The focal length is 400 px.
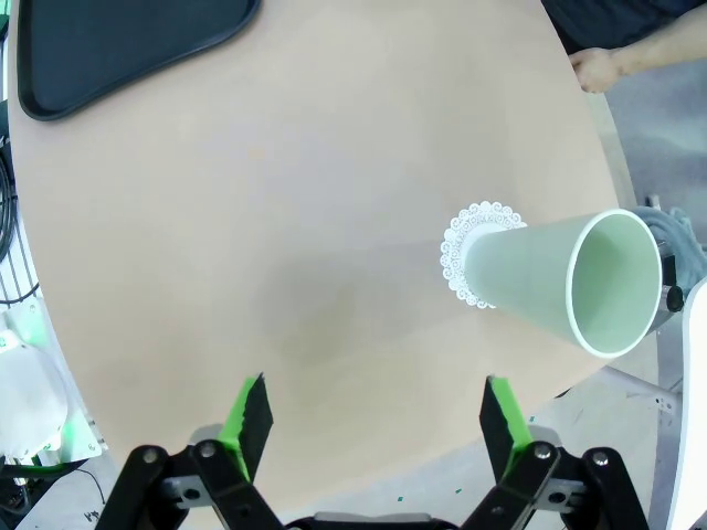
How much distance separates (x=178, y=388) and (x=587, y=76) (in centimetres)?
73.3

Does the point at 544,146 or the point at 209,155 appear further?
the point at 544,146

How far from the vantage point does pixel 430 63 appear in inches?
13.05

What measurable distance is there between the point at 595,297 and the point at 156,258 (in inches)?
13.98

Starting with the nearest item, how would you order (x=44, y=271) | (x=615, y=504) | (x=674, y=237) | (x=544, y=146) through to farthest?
(x=615, y=504), (x=44, y=271), (x=544, y=146), (x=674, y=237)

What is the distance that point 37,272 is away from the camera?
0.29 metres

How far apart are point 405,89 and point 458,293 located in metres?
0.19

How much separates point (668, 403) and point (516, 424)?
2.489 feet

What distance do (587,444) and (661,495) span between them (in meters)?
1.06

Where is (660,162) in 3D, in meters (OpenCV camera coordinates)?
(1.457, -0.539, 1.426)

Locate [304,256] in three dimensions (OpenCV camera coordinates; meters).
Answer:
(-0.042, -0.016, 0.330)

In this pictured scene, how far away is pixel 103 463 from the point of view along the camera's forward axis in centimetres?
118.0

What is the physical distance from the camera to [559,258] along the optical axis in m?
0.20

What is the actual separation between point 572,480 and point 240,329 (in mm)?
292

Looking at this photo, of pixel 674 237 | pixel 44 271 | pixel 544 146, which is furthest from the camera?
pixel 674 237

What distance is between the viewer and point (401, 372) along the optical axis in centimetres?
35.3

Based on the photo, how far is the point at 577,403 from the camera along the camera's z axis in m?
1.44

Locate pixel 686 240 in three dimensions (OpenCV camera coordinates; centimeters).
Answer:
(125.7, -13.5, 111.2)

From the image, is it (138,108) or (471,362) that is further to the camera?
(471,362)

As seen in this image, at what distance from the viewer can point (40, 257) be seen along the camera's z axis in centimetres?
29.1

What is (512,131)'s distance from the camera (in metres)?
0.35

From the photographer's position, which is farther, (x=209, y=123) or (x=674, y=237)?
(x=674, y=237)

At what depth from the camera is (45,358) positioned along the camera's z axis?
422mm
